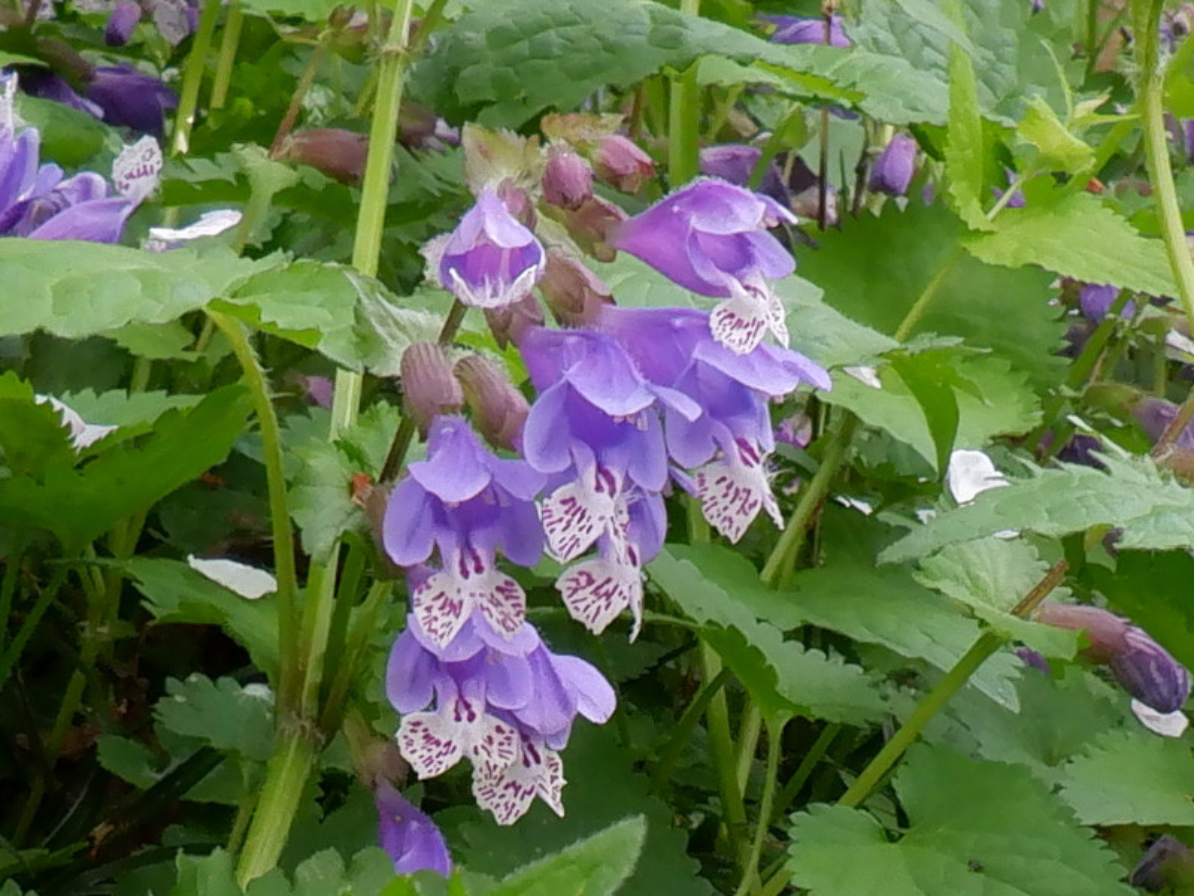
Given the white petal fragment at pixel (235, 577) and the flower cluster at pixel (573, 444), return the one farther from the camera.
The white petal fragment lies farther out.
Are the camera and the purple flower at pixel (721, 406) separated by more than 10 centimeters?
yep
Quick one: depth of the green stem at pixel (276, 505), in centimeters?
Looks like 28.5 centimeters.
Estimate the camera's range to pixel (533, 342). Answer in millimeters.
The depth is 261 millimeters.
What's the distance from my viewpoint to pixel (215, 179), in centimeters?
Roughly 39.0 centimeters from the viewpoint.
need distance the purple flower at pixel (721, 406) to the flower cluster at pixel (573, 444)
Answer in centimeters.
Just about 2.0 centimeters.
